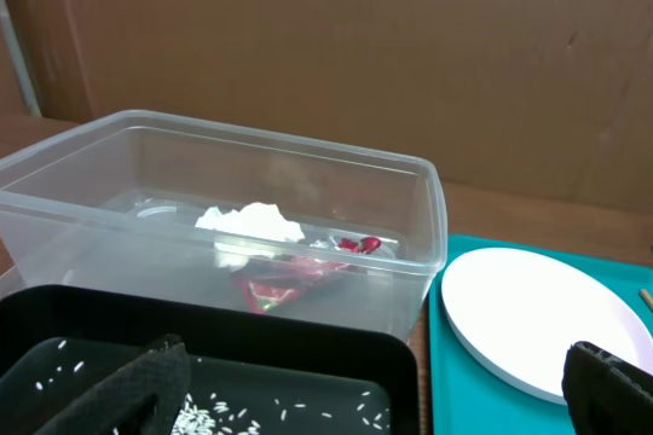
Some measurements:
the teal tray at (483,406) left/right of gripper:
right
the black tray at (273,363) lateral position vs fingertips (m; count right as positive):
-0.07
the teal tray at (483,406) z-depth (m):
0.28
sideways move to the small plate at (529,306) (m; positive means right):
0.14
tool tip to the black tray at (273,363) along axis (m):
0.13
the small plate at (529,306) depth along approach from the gripper tips (m):
0.23
